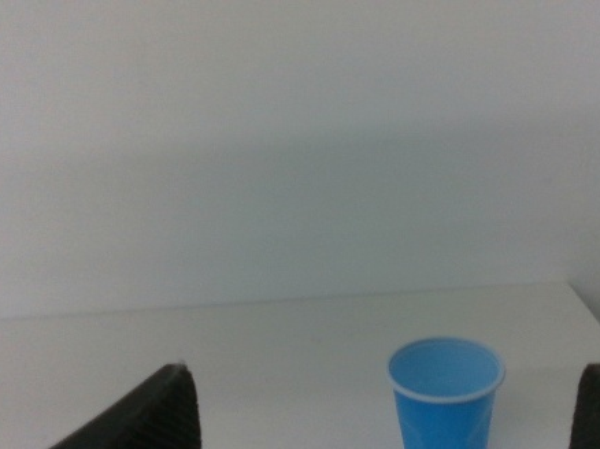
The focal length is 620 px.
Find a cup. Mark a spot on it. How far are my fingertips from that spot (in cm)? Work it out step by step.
Where the fingertips would meet: at (382, 416), depth: about 11.9 cm
Cup: at (445, 412), depth: about 34.6 cm
Ahead = object depth - fingertip depth = 34.6 - 11.9 = 22.7 cm
Right of the fingertips: about 4.9 cm
Down from the fingertips: about 5.9 cm
Distance = sqrt(ahead^2 + right^2 + down^2) = sqrt(22.7^2 + 4.9^2 + 5.9^2) = 24.0 cm
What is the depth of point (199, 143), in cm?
61.1
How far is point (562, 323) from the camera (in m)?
0.58
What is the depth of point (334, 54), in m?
0.58
